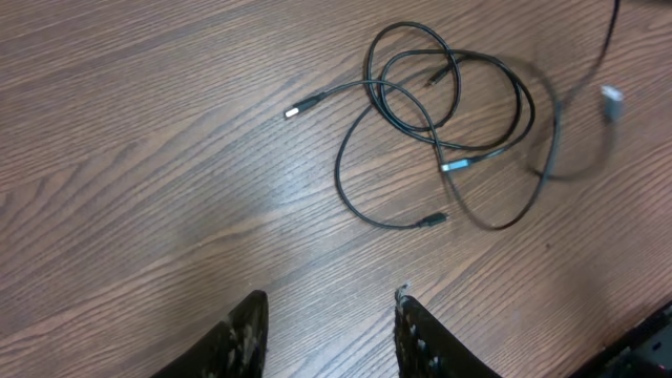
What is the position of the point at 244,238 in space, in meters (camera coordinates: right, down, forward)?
(-0.099, 0.052, 0.362)

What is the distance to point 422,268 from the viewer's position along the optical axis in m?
0.40

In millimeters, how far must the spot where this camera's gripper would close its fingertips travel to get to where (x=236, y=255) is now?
287

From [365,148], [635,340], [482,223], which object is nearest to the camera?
[365,148]

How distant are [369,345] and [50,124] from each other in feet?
1.31

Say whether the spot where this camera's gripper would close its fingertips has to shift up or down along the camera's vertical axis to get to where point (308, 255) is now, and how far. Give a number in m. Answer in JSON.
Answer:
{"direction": "down", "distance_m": 0.039}

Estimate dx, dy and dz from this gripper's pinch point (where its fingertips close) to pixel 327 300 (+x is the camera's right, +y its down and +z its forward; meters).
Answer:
(-0.010, 0.090, 0.283)

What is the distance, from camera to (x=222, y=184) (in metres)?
0.36

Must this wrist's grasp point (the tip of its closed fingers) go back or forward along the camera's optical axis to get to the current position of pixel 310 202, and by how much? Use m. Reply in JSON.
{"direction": "forward", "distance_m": 0.284}

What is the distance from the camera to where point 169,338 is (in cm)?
34.2

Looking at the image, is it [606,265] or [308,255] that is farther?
[606,265]

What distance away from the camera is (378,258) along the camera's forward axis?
1.289 feet

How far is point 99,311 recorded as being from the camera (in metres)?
0.33

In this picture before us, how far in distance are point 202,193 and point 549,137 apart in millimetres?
441

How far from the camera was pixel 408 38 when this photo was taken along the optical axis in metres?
0.41

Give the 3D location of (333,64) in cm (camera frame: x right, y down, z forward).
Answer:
(-0.4, -14.3, 39.2)

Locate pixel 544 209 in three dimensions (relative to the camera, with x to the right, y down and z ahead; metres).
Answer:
(0.272, 0.026, 0.445)

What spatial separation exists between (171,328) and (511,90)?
0.49 m

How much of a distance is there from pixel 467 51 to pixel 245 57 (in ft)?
0.89

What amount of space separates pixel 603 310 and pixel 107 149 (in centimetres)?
63.6

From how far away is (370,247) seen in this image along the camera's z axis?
1.283 feet

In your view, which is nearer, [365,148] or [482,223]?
[365,148]

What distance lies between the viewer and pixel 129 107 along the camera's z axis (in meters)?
0.34

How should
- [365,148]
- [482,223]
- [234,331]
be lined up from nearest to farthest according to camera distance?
[234,331] → [365,148] → [482,223]

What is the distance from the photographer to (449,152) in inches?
16.48

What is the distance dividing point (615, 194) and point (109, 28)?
656 millimetres

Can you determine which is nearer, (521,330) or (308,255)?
(308,255)
